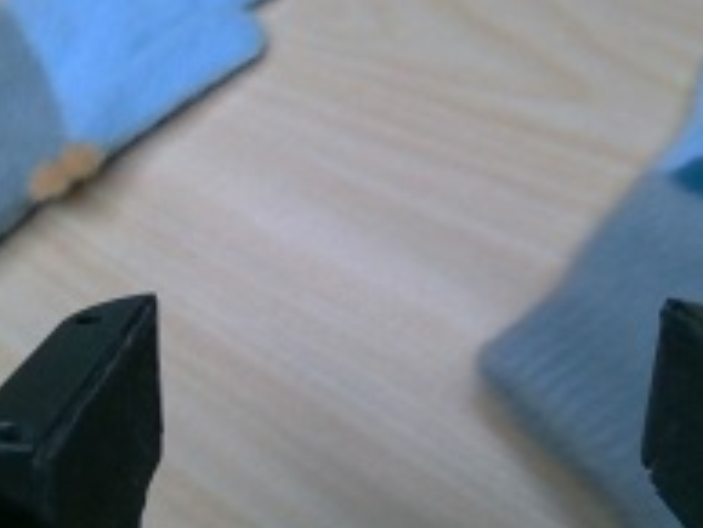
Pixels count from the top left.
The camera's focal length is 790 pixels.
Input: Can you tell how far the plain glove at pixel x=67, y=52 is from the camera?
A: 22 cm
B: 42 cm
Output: A
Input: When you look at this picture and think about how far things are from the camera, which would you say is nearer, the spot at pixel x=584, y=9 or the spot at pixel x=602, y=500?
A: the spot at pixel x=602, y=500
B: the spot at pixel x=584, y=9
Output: A
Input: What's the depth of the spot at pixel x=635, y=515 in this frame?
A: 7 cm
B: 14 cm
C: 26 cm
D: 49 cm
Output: B
